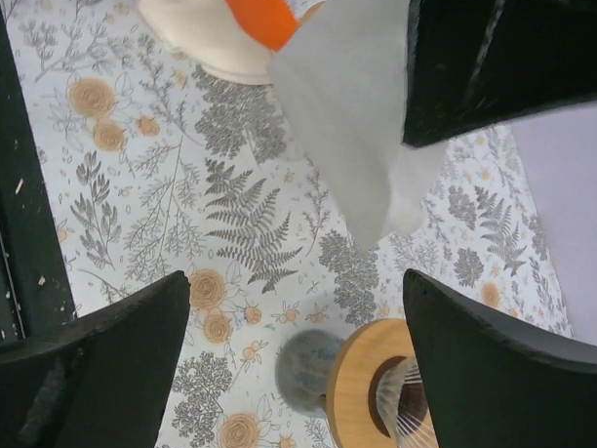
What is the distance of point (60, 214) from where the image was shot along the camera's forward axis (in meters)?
0.34

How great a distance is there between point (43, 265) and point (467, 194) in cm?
55.4

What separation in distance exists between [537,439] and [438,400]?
0.05 metres

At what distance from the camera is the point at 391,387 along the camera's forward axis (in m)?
0.27

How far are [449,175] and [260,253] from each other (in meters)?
0.33

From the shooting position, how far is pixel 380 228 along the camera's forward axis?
6.90 inches

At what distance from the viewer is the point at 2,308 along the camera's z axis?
30.6 cm

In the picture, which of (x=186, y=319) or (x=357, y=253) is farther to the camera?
(x=357, y=253)

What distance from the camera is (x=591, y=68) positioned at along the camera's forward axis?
104 mm

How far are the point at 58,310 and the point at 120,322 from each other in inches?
11.40

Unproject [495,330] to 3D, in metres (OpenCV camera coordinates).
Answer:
(0.044, 0.024, 0.085)

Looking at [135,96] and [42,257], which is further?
[135,96]

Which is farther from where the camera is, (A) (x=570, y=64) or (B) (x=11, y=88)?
(B) (x=11, y=88)

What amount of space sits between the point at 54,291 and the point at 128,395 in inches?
11.29

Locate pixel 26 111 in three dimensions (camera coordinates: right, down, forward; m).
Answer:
(-0.245, -0.101, 0.343)

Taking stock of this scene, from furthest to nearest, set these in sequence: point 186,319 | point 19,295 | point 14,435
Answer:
point 19,295 → point 186,319 → point 14,435

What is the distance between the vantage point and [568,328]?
2.116 feet

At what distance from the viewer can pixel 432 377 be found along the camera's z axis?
11.6 centimetres

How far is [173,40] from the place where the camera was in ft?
1.36

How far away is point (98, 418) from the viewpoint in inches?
3.20

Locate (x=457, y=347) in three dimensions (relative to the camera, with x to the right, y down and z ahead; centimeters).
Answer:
(4.1, 3.2, 9.8)

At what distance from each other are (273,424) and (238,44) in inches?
16.75

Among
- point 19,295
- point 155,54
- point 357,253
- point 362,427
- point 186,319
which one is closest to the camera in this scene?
point 186,319
